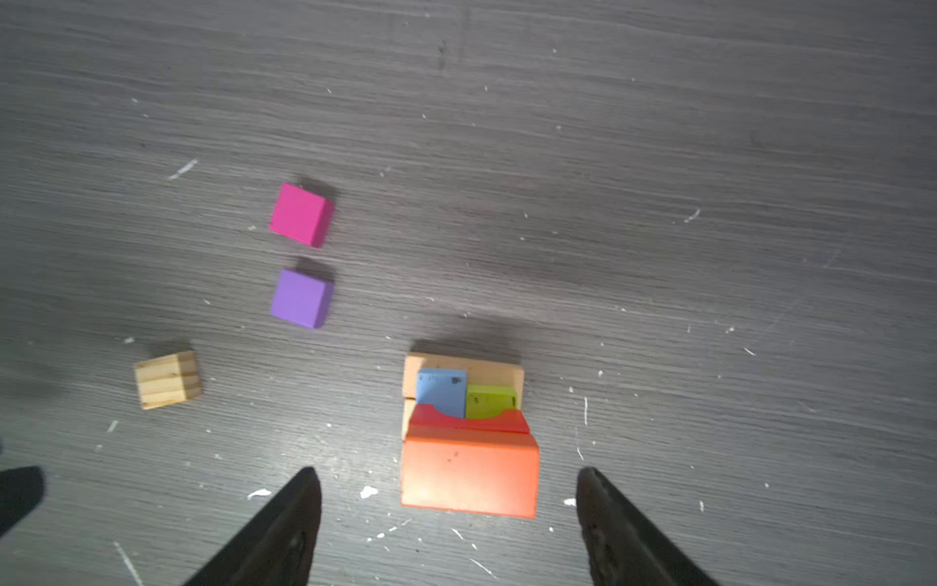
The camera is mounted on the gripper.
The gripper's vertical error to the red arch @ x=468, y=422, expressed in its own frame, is 0.040 m down.
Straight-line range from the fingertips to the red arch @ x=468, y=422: 0.071 m.
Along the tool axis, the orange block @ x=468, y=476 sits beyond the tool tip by 0.032 m.
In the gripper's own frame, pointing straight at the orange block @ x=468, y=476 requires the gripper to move down.
